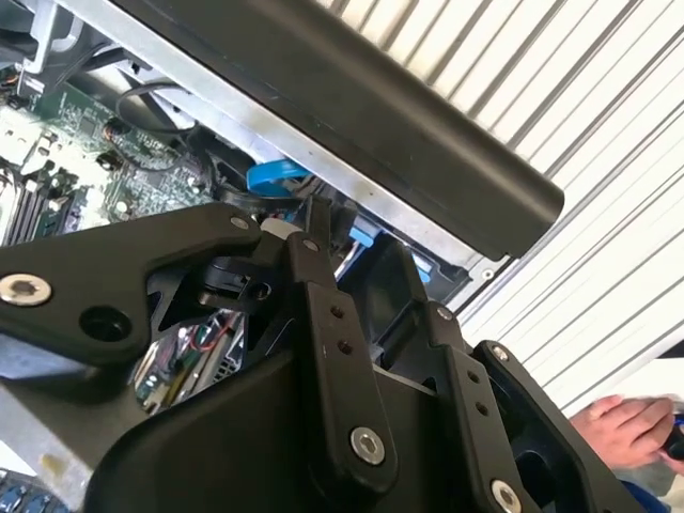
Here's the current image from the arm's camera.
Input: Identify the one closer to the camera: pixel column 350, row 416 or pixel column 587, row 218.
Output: Going with pixel column 350, row 416.
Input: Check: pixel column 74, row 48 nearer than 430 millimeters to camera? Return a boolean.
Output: True
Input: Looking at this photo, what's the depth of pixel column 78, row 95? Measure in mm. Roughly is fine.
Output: 304 millimeters or so.
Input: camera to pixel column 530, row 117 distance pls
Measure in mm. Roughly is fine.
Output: Somewhere near 303 millimeters.
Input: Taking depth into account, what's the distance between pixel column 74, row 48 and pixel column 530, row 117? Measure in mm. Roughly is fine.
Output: Around 280 millimeters.
